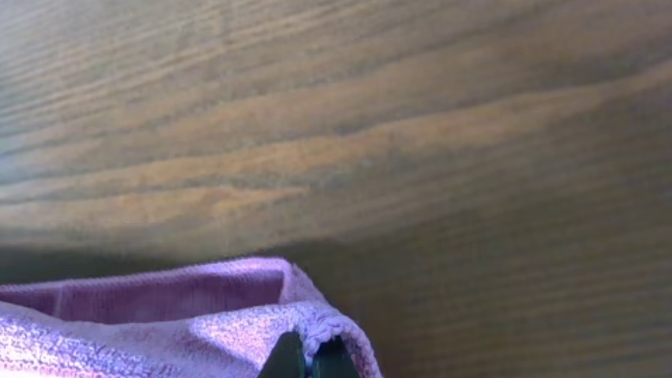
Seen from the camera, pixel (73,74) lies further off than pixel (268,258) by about 65 mm.
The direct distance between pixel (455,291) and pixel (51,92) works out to 225 mm.
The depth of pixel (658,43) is 166 mm.
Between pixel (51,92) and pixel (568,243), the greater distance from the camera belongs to pixel (51,92).
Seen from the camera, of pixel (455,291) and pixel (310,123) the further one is pixel (310,123).
